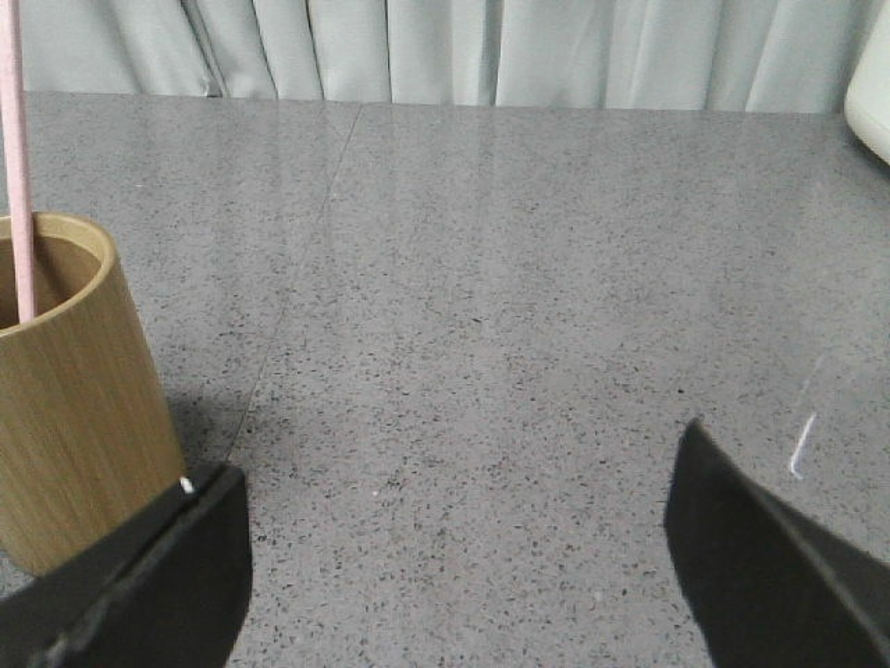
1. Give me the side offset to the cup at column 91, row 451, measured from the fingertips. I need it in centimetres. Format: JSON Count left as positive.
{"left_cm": 13.4}
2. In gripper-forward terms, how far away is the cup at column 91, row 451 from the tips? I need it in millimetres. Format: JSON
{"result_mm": 124}
